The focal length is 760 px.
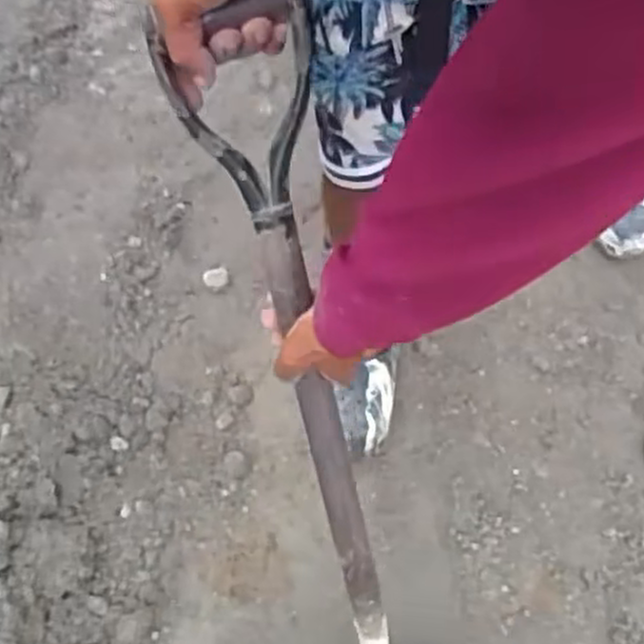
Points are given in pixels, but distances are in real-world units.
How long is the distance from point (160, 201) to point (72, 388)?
34.4 cm

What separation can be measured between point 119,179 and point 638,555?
0.97 m

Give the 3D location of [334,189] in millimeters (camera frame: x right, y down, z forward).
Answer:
(12, -143, 827)

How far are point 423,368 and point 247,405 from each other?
0.855 feet

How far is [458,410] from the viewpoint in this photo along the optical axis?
1.09 m

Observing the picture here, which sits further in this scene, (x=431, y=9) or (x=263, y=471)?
(x=263, y=471)

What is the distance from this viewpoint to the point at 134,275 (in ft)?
3.89

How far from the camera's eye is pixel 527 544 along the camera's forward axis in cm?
100.1

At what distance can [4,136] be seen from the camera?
52.31 inches

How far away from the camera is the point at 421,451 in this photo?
1058mm

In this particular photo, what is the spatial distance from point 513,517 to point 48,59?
1138 mm

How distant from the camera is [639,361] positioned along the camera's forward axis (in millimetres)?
1113

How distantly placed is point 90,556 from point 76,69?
0.89m

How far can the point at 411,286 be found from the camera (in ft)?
1.49

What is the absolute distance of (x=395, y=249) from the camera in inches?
17.35

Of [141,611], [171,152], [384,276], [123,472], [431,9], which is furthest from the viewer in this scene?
[171,152]

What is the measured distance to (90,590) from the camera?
3.180 ft

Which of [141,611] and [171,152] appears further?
[171,152]

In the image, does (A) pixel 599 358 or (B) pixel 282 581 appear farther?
(A) pixel 599 358

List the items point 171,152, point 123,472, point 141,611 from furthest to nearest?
point 171,152
point 123,472
point 141,611

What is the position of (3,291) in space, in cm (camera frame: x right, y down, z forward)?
(-51.2, -4.8, 119.4)

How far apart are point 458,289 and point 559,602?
69.5 centimetres

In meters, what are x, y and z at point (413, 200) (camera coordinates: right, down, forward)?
(0.048, -0.064, 0.406)
